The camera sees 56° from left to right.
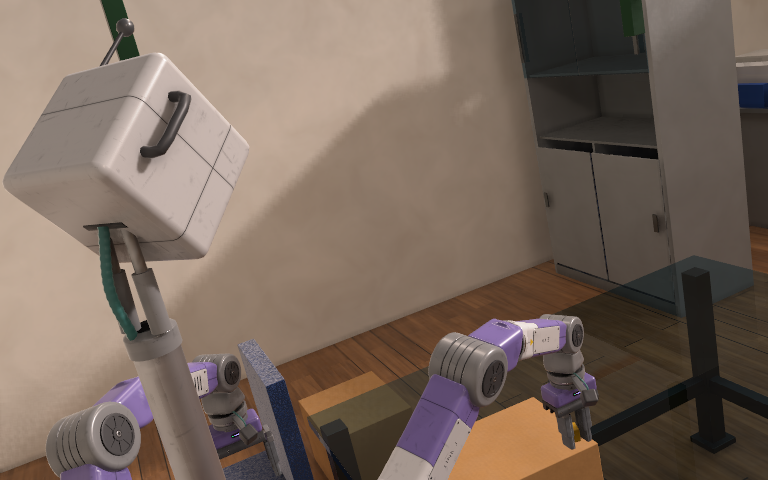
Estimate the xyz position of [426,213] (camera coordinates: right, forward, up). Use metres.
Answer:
(0.281, 4.753, 0.175)

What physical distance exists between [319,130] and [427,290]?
131.7 centimetres

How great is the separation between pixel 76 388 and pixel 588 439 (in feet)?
11.367

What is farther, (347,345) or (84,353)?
(347,345)

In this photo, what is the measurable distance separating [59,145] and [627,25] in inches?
106.65

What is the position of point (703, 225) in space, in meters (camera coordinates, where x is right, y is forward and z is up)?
(1.729, 3.887, 0.078)

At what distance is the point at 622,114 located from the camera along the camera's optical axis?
4655mm

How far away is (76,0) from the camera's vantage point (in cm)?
372.5

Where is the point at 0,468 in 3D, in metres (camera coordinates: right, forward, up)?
(-2.130, 3.989, -1.269)

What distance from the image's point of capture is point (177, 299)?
165.66 inches

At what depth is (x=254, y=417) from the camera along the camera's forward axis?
4.279ft

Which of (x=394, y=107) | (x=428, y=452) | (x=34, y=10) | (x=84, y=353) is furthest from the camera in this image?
(x=394, y=107)

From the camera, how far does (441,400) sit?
1.054 m

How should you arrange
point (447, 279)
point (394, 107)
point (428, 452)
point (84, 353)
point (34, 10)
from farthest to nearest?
point (447, 279) > point (394, 107) > point (84, 353) > point (34, 10) > point (428, 452)

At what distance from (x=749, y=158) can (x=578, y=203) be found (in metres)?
1.341

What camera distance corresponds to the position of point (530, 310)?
4.478m

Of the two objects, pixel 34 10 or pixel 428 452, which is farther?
pixel 34 10

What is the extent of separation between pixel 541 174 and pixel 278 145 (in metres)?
1.733

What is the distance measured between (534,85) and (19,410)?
11.824 feet

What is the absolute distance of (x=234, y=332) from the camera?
14.371 feet

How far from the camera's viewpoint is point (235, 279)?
4.323 metres

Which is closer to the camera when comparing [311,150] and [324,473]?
[324,473]

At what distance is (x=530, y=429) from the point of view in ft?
5.488
